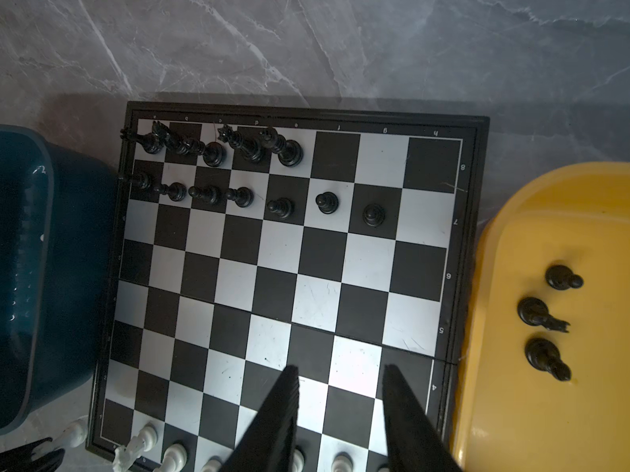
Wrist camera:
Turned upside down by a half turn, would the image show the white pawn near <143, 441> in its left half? no
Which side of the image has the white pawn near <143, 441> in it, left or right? left
